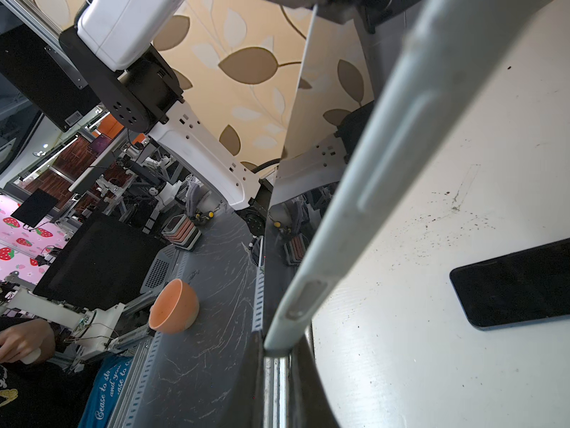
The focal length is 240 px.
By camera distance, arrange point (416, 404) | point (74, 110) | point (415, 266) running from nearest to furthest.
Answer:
point (416, 404), point (415, 266), point (74, 110)

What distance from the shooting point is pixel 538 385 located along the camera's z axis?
0.23 m

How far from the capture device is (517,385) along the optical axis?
239mm

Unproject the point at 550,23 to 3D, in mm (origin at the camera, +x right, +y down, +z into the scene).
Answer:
(473, -318, 448)

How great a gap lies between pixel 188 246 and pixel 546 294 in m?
0.83

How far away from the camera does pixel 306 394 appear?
67 millimetres

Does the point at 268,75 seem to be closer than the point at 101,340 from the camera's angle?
Yes

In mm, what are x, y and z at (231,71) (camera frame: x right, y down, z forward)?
(-138, -337, 594)

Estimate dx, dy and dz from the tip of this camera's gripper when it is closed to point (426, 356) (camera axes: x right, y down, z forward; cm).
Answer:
(16.8, 10.4, 19.4)

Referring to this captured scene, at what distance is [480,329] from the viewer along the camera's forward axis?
10.82 inches

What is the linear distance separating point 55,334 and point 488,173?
1249 mm

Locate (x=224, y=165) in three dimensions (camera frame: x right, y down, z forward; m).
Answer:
(-0.110, -0.082, 0.424)

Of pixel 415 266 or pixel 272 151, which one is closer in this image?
pixel 415 266

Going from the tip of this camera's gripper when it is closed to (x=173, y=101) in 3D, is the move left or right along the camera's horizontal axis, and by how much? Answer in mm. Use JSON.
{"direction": "left", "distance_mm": 172}

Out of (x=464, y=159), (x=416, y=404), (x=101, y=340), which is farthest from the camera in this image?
(x=101, y=340)

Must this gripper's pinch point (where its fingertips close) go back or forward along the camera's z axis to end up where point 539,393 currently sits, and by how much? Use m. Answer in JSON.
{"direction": "forward", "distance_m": 0.133}

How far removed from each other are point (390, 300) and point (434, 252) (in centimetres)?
8.7

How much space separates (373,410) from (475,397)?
104 millimetres

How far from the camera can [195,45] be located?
1.814 feet

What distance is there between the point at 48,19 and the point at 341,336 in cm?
87.8

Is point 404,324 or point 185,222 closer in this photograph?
point 404,324

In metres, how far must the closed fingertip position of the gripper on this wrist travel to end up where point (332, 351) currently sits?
0.30

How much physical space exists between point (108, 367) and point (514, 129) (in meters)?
1.20

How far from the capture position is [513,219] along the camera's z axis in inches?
12.35

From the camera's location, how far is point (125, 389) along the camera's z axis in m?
0.61

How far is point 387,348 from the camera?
317mm

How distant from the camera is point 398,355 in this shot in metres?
0.31
